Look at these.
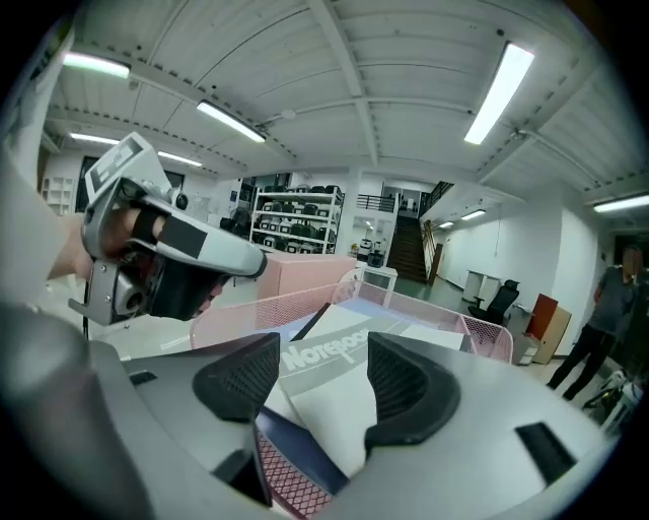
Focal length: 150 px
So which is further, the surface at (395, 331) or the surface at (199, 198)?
The surface at (199, 198) is more distant.
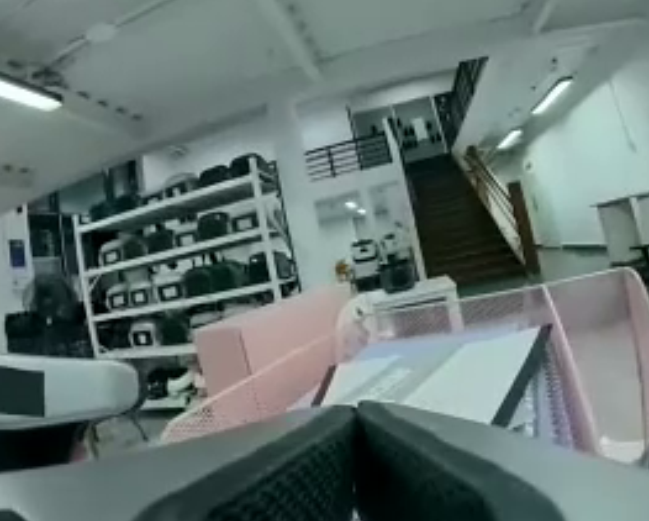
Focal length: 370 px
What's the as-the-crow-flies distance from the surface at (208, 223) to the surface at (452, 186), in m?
Best guess: 3.38m.
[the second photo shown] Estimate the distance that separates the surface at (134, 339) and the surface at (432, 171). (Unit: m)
About 4.23m, straight-line.
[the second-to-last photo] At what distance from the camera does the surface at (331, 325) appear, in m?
0.21m or so.
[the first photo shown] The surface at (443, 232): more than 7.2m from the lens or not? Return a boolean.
false
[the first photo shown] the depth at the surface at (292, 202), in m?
Roughly 3.65m from the viewpoint.
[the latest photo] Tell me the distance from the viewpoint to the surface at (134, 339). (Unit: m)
3.36m.
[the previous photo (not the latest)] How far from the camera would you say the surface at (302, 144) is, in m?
I'd say 2.71m.
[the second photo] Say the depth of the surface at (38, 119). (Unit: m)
The camera is 2.92m from the surface at (38, 119).
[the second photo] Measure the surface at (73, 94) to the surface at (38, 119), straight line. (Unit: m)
Around 0.60m.
